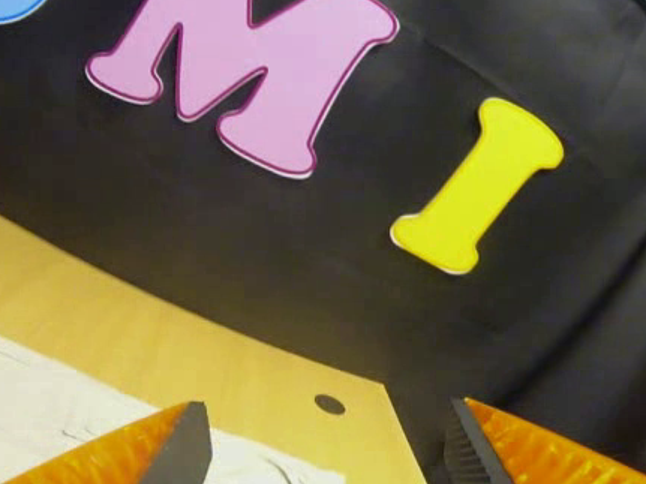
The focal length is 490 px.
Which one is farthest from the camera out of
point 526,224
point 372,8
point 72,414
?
point 526,224

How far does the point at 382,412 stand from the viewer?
30.59 inches

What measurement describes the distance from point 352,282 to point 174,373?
0.330 metres

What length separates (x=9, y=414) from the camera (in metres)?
0.370

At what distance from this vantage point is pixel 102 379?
52.6 centimetres

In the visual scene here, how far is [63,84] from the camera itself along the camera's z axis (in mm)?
605

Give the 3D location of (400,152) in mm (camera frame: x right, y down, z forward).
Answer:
(117, -151, 697)

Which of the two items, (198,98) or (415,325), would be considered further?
(415,325)

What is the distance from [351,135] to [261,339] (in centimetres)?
43.1

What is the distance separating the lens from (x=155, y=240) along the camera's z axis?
2.422 feet

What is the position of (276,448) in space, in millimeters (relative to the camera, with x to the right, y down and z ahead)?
(-59, 304, 567)

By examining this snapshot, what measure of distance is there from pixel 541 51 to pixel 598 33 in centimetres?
13.9

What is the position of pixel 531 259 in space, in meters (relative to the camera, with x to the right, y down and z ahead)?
(0.372, 0.042, 0.803)

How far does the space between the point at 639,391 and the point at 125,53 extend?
3.634ft

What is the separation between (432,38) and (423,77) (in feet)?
0.227

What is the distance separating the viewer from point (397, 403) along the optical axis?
0.911 m

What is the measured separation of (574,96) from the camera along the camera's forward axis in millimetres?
696

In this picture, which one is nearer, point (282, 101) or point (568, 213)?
point (282, 101)

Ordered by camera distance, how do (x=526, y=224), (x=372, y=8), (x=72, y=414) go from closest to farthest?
(x=72, y=414), (x=372, y=8), (x=526, y=224)

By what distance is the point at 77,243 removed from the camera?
74.0 centimetres

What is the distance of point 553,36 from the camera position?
2.145 feet

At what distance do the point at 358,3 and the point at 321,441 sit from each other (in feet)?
2.289
